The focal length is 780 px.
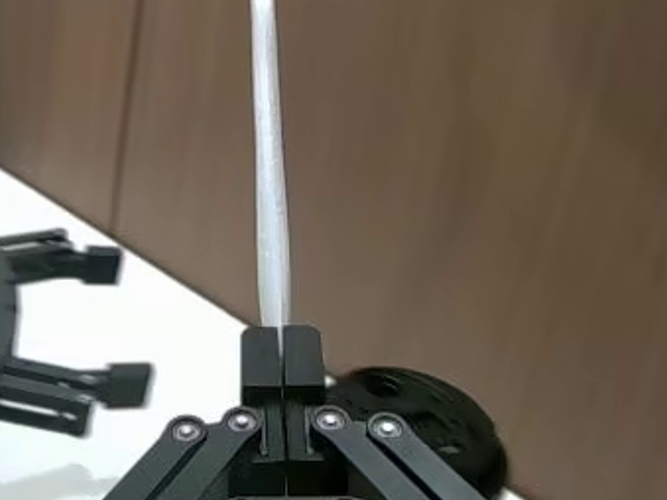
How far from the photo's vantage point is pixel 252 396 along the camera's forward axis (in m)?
0.15

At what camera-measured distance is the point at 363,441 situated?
0.14 m

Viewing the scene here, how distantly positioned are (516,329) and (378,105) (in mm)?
152

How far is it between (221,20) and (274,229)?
38.4cm

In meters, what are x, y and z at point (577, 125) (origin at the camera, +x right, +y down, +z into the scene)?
(0.124, -0.065, 0.411)

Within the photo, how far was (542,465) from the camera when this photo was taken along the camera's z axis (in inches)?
18.53

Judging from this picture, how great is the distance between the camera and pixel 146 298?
0.58 meters

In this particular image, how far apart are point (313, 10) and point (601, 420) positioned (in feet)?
0.94

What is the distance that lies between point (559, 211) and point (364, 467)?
0.32 m

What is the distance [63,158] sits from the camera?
2.143ft

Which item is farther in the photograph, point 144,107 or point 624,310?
point 144,107

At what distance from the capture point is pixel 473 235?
18.05 inches

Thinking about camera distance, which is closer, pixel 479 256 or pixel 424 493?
pixel 424 493

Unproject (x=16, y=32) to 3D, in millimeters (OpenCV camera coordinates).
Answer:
(-284, -195, 652)

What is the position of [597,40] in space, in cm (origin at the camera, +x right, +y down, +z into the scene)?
(13.0, -10.5, 39.4)

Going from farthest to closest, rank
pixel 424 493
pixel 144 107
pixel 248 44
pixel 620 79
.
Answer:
pixel 144 107 > pixel 248 44 > pixel 620 79 > pixel 424 493

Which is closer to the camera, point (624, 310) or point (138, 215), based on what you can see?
point (624, 310)

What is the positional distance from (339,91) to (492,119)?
10.1cm

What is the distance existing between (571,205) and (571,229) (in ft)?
0.04

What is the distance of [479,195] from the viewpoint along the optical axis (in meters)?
0.45

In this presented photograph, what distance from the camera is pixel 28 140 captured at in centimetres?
67.9

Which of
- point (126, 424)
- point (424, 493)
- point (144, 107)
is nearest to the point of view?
point (424, 493)

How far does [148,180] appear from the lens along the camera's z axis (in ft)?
1.97
